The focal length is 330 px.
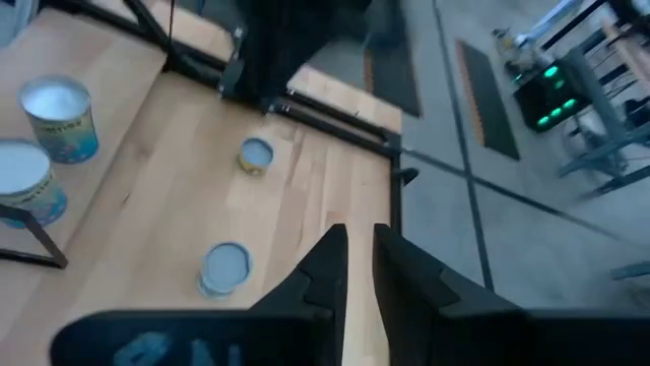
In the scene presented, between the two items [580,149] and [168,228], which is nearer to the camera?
[168,228]

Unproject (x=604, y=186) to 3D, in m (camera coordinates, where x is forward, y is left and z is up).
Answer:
(3.152, -2.716, -0.066)

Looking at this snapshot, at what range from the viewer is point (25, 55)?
505 mm

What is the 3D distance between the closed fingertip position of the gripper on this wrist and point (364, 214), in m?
0.587

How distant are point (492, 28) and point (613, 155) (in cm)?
210.3

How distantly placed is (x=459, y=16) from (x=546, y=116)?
158.2 centimetres

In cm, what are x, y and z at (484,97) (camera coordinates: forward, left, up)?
(309.4, -151.7, 78.3)

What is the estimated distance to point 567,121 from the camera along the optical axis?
3.557 metres

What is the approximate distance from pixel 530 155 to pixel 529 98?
0.766m

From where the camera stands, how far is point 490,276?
1.984 metres

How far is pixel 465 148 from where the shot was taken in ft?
8.288

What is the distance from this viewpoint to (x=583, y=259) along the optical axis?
2478 millimetres

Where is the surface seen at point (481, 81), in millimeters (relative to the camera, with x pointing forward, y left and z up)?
(3229, -1554, 968)

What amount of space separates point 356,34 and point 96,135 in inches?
17.62

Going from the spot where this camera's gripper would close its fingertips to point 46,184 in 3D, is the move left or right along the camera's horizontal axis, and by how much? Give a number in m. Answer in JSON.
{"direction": "left", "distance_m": 0.319}

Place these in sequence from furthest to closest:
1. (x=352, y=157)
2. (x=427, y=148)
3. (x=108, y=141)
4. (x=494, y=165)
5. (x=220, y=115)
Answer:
(x=494, y=165) → (x=427, y=148) → (x=352, y=157) → (x=220, y=115) → (x=108, y=141)

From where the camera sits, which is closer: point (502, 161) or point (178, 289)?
point (178, 289)

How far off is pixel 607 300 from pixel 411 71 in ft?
7.388

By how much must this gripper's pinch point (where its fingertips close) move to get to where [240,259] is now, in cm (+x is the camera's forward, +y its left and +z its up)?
(35.3, 13.0, -9.4)

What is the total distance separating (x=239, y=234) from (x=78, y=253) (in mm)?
222

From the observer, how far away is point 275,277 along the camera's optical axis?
0.546 metres

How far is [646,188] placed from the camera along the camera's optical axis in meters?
3.571

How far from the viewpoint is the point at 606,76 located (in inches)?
126.88

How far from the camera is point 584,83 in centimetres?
297.3

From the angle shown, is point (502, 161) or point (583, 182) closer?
point (502, 161)

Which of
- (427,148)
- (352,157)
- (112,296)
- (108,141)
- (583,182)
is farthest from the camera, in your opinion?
(583,182)

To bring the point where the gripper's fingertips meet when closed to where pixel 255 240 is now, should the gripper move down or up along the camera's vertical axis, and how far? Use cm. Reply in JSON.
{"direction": "down", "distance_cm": 8.5}
